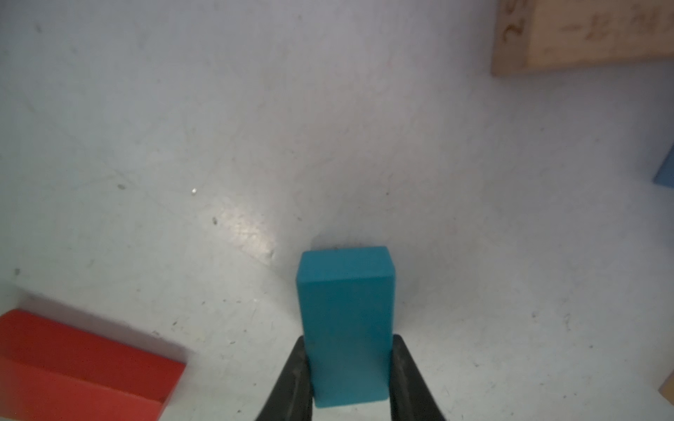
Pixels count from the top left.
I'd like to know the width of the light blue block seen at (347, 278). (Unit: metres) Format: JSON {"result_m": 0.028}
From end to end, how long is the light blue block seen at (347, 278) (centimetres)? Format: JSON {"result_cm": 5.7}
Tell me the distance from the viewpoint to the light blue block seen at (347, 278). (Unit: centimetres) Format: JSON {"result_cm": 6.9}
